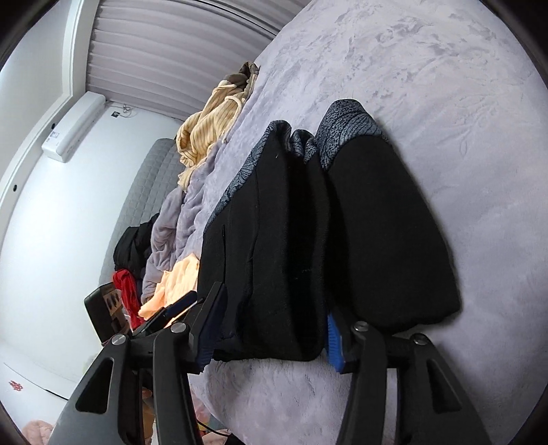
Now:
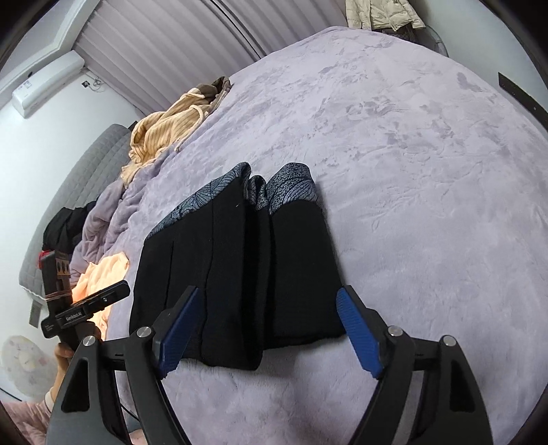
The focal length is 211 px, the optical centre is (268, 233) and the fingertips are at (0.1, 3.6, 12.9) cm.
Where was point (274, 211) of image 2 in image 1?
[331, 157]
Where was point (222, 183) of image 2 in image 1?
[261, 144]
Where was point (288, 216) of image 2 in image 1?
[350, 159]
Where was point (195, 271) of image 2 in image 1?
[245, 247]
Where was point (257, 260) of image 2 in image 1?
[317, 220]
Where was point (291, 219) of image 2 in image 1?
[355, 163]
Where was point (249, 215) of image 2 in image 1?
[295, 166]
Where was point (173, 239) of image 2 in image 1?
[224, 223]
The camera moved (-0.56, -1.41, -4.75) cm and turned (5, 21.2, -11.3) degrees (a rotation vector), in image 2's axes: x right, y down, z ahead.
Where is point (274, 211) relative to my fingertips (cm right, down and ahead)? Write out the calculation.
In image 1: (331, 157)
Lens distortion: too large to triangulate
Depth ≈ 19.0 cm
Right of the camera = (x - centre x) · depth / focal length = (274 - 268) · 19.0 / 211 = 0.5 cm
Down from the camera = (y - centre y) · depth / focal length = (211 - 233) · 19.0 / 211 = -2.0 cm
Offset = (right, down, depth) - fingertips = (0.5, -2.0, 19.0) - (0.1, 3.6, 12.9) = (0.4, -5.6, 6.1) cm
Would the fingertips close on that exact spot? no
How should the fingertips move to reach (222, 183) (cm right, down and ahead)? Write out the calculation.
In image 1: (261, 144)
Lens distortion: too large to triangulate
Depth ≈ 21.4 cm
Right of the camera ≈ -4.8 cm
Down from the camera ≈ -5.3 cm
Offset = (right, down, depth) - fingertips = (-4.8, -5.3, 21.4) - (0.1, 3.6, 12.9) = (-4.9, -8.9, 8.5) cm
Would the fingertips close on that exact spot? no
